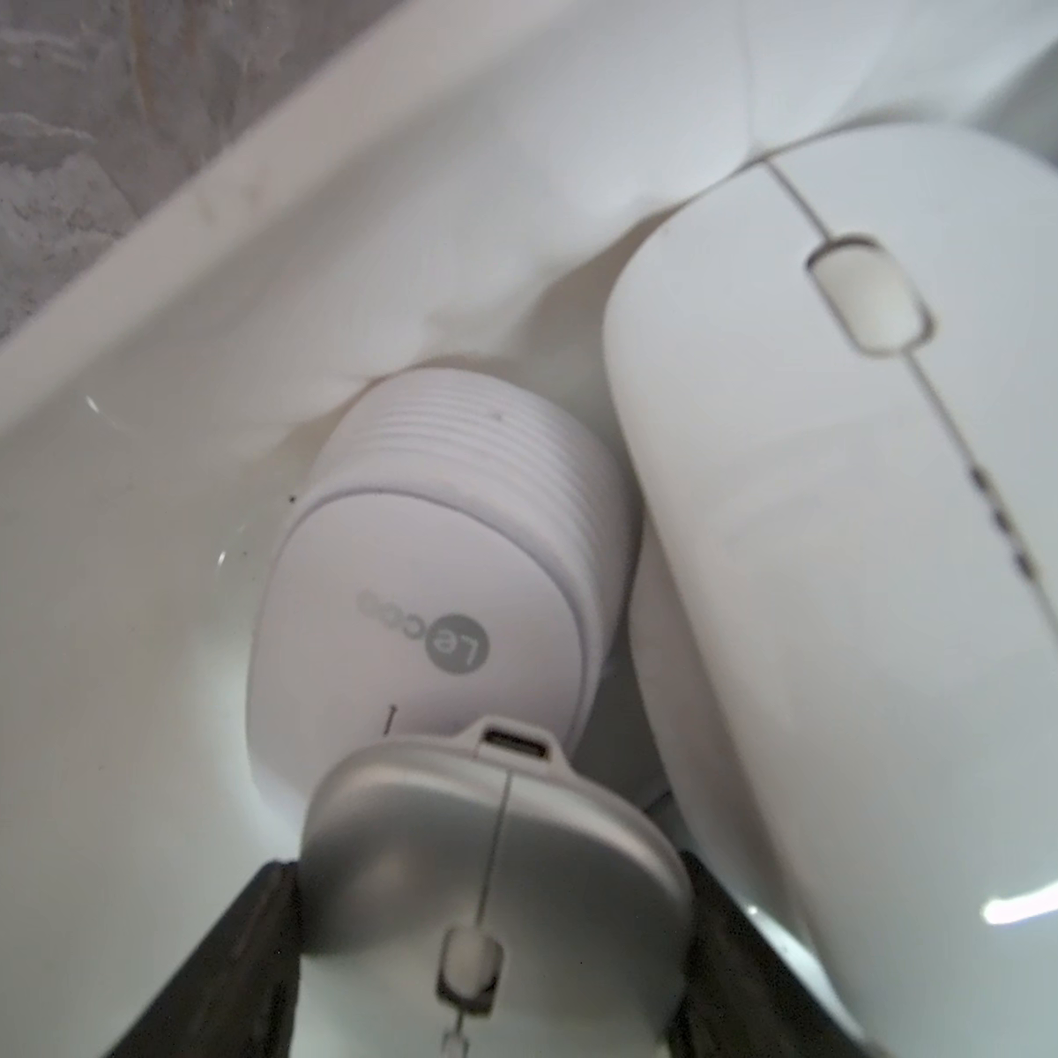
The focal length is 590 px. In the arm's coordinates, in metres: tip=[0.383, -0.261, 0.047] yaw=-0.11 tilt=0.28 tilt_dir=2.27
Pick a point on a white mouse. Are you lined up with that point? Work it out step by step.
White mouse: pixel (995, 523)
Going straight down, the gripper lands at: (478, 877)
Offset right in the picture ≈ 0.056 m
Offset up in the picture ≈ 0.059 m
Picture right, in the arm's axes = (cos(yaw), sin(yaw)) = (cos(-0.11), sin(-0.11)) = (0.994, -0.110)
Picture up, in the arm's axes = (-sin(yaw), cos(yaw)) = (0.110, 0.994)
Move = offset right * picture right + offset up * picture up = 0.056 * (0.994, -0.110) + 0.059 * (0.110, 0.994) = (0.062, 0.052) m
Goal = tip + move = (0.383, -0.261) + (0.062, 0.052) = (0.445, -0.209) m
Length of the move = sqrt(0.062^2 + 0.052^2) = 0.081 m
Lined up (within 0.02 m)? 0.081 >= 0.02, so no
